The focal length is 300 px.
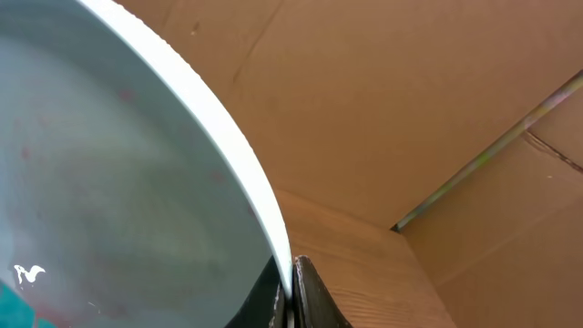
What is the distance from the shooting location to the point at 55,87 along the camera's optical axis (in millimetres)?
124

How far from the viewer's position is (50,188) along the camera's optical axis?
149 millimetres

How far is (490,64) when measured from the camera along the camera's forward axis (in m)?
0.654

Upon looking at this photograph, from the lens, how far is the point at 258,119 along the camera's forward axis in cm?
62.2

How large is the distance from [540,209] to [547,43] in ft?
1.223

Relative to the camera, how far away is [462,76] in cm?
66.0

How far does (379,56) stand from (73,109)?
0.573 metres

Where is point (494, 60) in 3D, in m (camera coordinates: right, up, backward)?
(0.457, 0.228, -0.651)

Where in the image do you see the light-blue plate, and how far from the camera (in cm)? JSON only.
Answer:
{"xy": [127, 173], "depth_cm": 13.0}

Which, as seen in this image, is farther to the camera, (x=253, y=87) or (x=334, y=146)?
(x=334, y=146)

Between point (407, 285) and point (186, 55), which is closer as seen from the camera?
point (186, 55)

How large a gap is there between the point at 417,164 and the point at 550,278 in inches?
14.31

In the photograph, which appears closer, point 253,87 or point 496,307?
point 253,87

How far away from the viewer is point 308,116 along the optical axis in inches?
25.20

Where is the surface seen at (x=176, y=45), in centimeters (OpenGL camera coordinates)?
(-19.2, 20.1, -50.1)

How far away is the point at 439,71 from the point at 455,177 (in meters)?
0.360

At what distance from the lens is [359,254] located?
721 mm

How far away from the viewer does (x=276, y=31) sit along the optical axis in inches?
20.66
